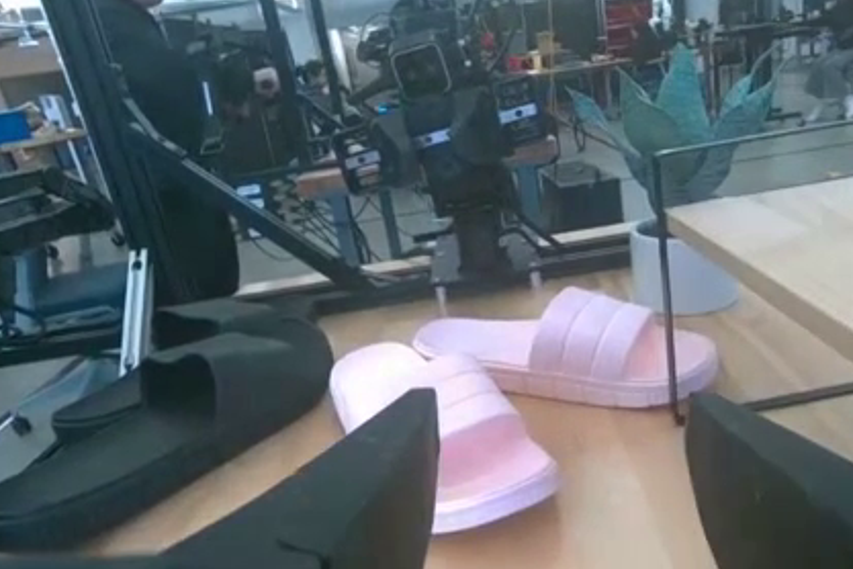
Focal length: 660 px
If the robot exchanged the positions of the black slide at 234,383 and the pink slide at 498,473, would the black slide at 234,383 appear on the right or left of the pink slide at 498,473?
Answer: Right.
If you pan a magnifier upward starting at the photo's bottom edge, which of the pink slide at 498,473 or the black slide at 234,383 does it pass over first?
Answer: The pink slide.
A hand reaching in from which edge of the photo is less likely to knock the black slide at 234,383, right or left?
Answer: Right.
